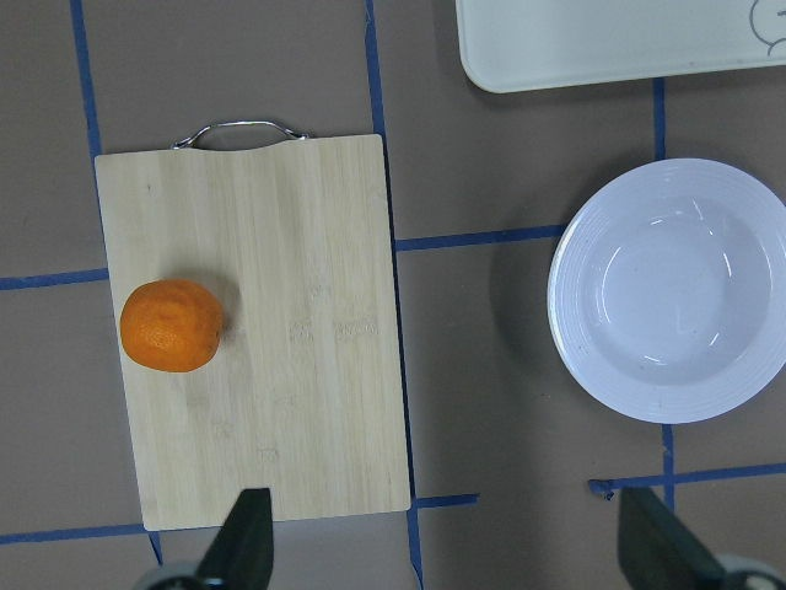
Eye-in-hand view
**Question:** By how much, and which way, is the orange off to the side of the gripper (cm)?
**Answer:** 18.0 cm to the left.

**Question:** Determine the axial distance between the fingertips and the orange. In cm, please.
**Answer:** 26.4 cm.

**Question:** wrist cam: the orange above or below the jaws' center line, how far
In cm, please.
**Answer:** 0.6 cm up.

